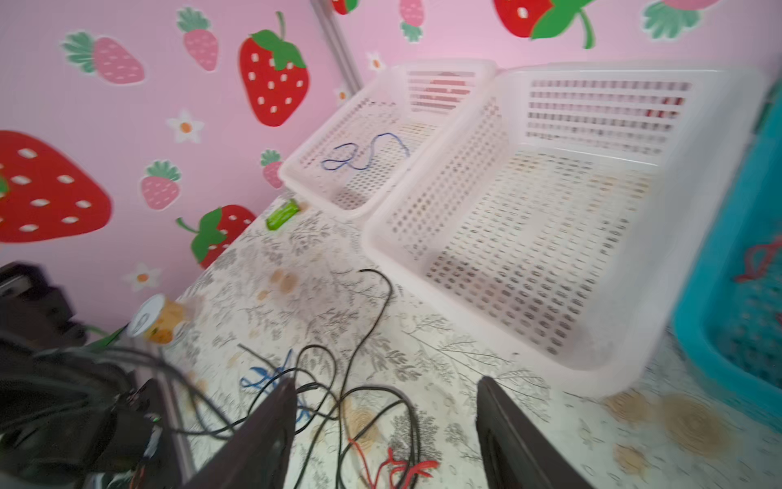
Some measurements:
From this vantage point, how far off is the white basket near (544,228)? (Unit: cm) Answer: 34.9cm or so.
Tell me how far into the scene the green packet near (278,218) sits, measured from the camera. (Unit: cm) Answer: That's 59.1cm.
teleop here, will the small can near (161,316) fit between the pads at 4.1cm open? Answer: no
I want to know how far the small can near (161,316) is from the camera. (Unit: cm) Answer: It's about 47.6cm away.
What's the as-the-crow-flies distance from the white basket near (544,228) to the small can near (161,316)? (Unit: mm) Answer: approx 621mm
